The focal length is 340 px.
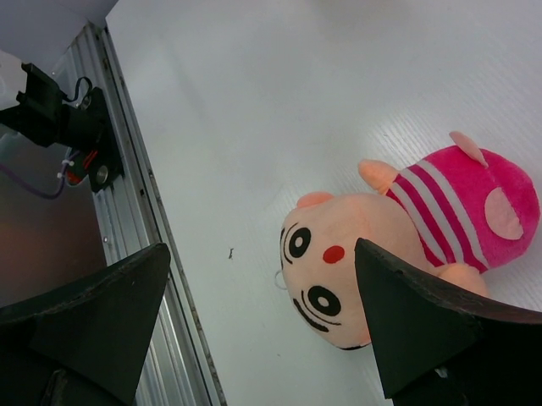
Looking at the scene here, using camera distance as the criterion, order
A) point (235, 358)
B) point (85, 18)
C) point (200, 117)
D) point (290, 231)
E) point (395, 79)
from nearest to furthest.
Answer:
point (290, 231) → point (395, 79) → point (235, 358) → point (200, 117) → point (85, 18)

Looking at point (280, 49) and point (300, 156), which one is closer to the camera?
point (300, 156)

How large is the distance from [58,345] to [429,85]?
0.315 metres

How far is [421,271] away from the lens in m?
0.103

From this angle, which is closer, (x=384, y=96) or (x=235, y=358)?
(x=384, y=96)

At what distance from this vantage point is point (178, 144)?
453 millimetres

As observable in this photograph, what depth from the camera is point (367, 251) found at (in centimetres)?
13.0

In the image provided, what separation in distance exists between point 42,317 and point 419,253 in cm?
19.7

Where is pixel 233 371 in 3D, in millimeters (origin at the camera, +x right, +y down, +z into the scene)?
(-40, 168, 336)

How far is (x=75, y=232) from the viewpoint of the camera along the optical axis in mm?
542

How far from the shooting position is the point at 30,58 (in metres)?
0.688

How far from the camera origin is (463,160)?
207mm

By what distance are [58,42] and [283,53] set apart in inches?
22.27

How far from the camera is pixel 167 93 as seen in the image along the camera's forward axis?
0.488 metres

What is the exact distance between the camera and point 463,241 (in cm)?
20.0

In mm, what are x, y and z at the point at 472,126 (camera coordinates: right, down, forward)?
(159, -63, 265)

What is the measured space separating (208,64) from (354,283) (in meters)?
0.371

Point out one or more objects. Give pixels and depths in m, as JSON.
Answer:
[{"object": "peach-faced doll", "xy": [334, 271], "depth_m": 0.206}]
